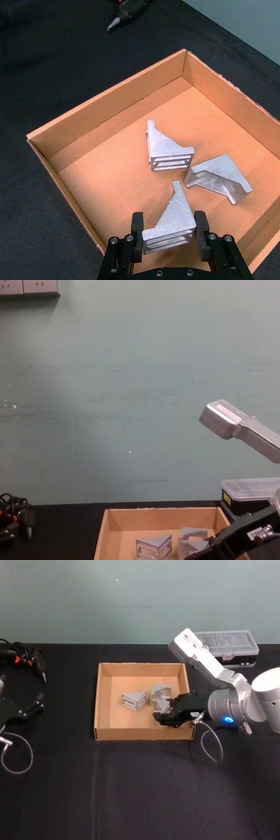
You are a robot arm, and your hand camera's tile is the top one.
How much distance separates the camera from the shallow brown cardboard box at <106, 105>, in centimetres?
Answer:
Maybe 24.6 centimetres.
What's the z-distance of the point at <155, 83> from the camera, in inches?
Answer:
Looks like 10.9 inches.
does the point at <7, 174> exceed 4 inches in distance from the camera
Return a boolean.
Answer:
True
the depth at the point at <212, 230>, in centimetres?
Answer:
It's about 20.6 centimetres away.
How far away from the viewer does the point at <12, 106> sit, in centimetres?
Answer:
Estimated at 27.5 centimetres.
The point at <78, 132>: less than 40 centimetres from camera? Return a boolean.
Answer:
True
